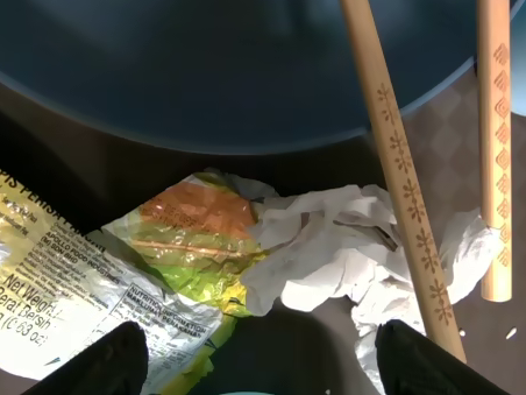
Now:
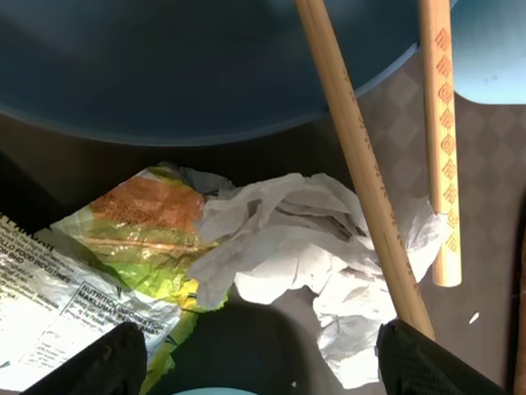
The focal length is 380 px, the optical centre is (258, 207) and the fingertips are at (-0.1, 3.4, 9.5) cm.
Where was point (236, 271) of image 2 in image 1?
[288, 279]
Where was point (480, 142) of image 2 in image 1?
[522, 155]
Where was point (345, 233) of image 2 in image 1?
[388, 243]
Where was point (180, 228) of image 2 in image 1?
[224, 234]
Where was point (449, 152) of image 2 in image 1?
[504, 166]
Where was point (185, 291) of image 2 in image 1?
[227, 296]
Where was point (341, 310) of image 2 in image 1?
[380, 320]
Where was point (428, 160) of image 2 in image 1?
[482, 174]
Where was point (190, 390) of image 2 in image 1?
[227, 394]
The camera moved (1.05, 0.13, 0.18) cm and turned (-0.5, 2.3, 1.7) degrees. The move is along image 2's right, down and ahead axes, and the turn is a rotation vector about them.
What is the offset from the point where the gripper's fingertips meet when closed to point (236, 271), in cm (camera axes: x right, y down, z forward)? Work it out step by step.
Match in image 1: (288, 279)
Lens distortion: small
Corrected for the turn = (288, 279) rotated by (0.5, -2.3, -1.7) degrees = (275, 275)
Disparity in x = 275 - 236 = 39 px
Pixels from centre = 275 - 258 = 17 px
Depth = (focal length * move right - pixels from centre * move ahead) / disparity = (380 * 1.05 - 17 * 0.18) / 39 = (399 - 3.06) / 39 = 395.94 / 39 = 10.2 cm
Right of the camera = (x - centre x) * depth / focal length = (236 - 258) * 10.2 / 380 = -0.6 cm
Down from the camera = (y - centre y) * depth / focal length = (271 - 207) * 10.2 / 380 = 1.7 cm
From the fingertips = (right, down, depth) - fingertips = (-0.6, 1.7, 10.2) - (-0.1, 3.4, 9.5) = (-0.5, -1.7, 0.7) cm
Between the fingers? maybe
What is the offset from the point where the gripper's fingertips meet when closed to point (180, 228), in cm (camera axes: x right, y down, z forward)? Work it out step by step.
Match in image 1: (224, 234)
Lens distortion: small
Corrected for the turn = (224, 234) rotated by (0.5, -2.3, -1.7) degrees = (209, 232)
Disparity in x = 209 - 180 = 29 px
Pixels from centre = 209 - 258 = -49 px
Depth = (focal length * move right - pixels from centre * move ahead) / disparity = (380 * 1.05 - (-49) * 0.18) / 29 = (399 - (-8.82)) / 29 = 407.82 / 29 = 14.1 cm
Right of the camera = (x - centre x) * depth / focal length = (180 - 258) * 14.1 / 380 = -2.9 cm
Down from the camera = (y - centre y) * depth / focal length = (228 - 207) * 14.1 / 380 = 0.8 cm
From the fingertips = (right, down, depth) - fingertips = (-2.9, 0.8, 14.1) - (-0.1, 3.4, 9.5) = (-2.8, -2.6, 4.6) cm
Between the fingers? no
